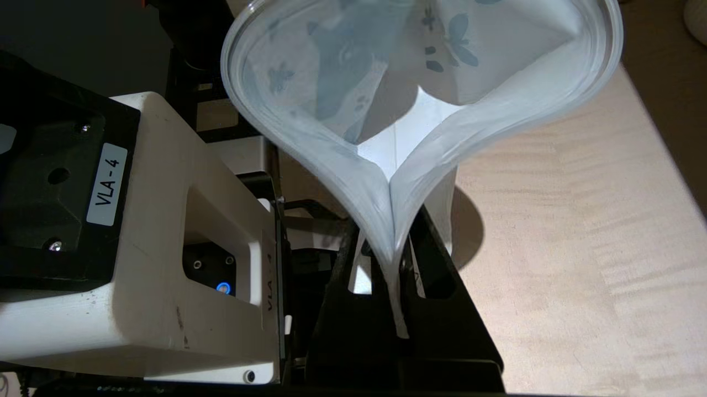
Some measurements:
Query: How far apart are the spot at pixel (x=655, y=261) and the spot at pixel (x=681, y=332) in real space, point to point in m? A rough figure will do. Format: JSON
Result: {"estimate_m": 0.05}
Query: How far apart are the spot at pixel (x=140, y=248) and the spot at pixel (x=501, y=174) in real space, point to point in m? A rough figure will do. Format: JSON
Result: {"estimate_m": 0.25}
Query: How far apart are the spot at pixel (x=105, y=141) and the spot at pixel (x=495, y=252) in real space, point to point in m? A rough figure will do. Format: JSON
Result: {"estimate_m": 0.25}
